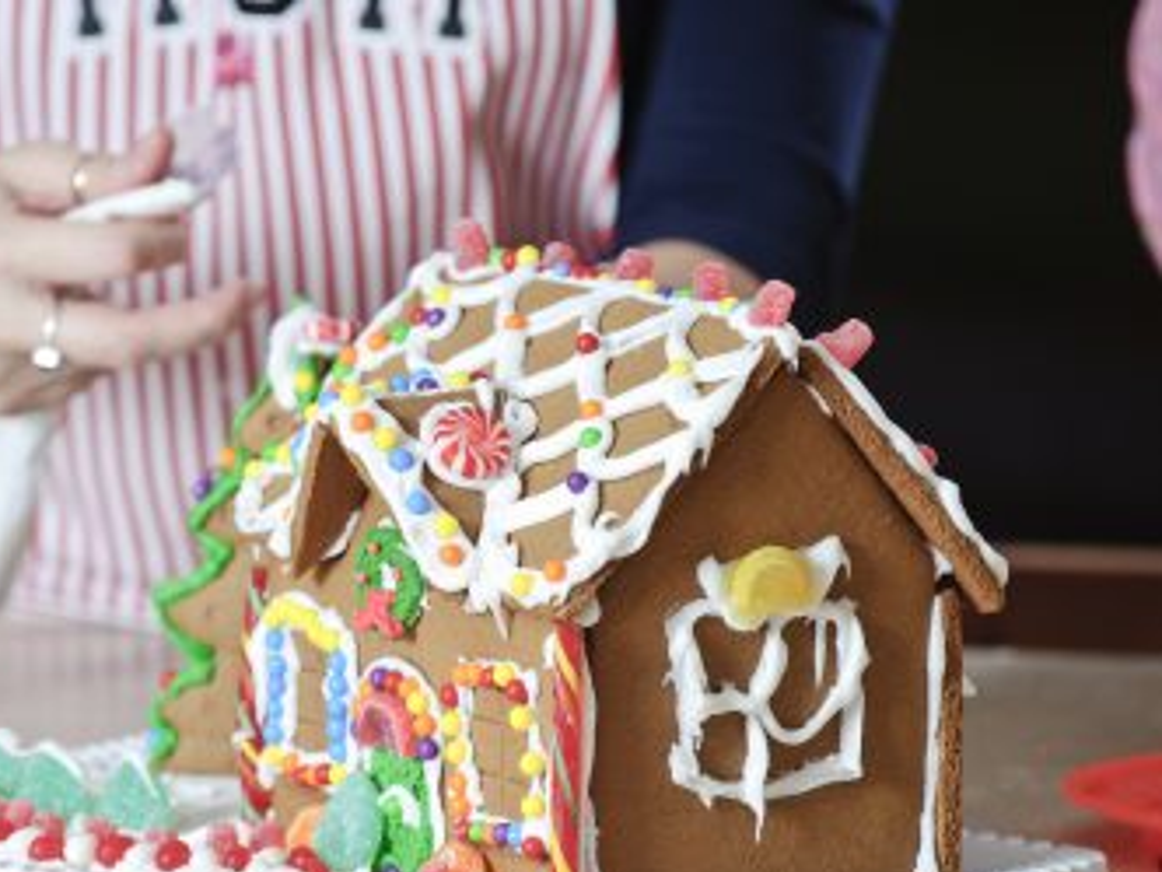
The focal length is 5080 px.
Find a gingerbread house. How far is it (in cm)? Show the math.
Position in the image: (589, 593)
Edges: (197, 509), (960, 677)
Span in pixels = √((960 − 197)² + (677 − 509)²) = 781 px
Actual span ≈ 18.2 cm
Distance = focal length × actual span / span in pixels = 5080 × 18.2 / 781 = 118.4 cm
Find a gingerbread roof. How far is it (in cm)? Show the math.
Position in the image: (554, 425)
Edges: (253, 467), (883, 418)
Span in pixels = √((883 − 253)² + (467 − 418)²) = 632 px
Actual span ≈ 14.7 cm
Distance = focal length × actual span / span in pixels = 5080 × 14.7 / 632 = 118.2 cm
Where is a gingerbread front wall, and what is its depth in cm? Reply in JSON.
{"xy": [638, 691], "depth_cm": 115.9}
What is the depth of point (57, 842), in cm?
121.6
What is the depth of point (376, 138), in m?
1.660
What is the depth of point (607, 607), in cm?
115.1
